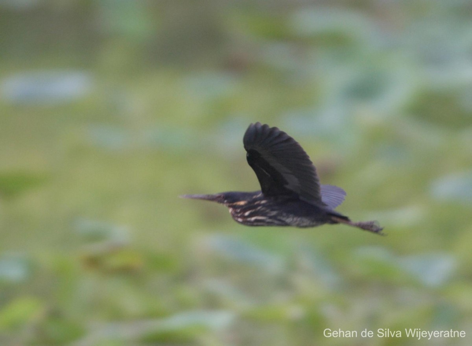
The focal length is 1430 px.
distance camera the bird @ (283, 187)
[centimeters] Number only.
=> 335.8
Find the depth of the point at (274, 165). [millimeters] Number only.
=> 3323
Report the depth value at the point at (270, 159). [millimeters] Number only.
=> 3305
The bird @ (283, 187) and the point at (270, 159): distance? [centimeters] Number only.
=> 9.1
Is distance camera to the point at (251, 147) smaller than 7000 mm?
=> yep
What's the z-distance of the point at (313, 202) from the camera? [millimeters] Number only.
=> 3330
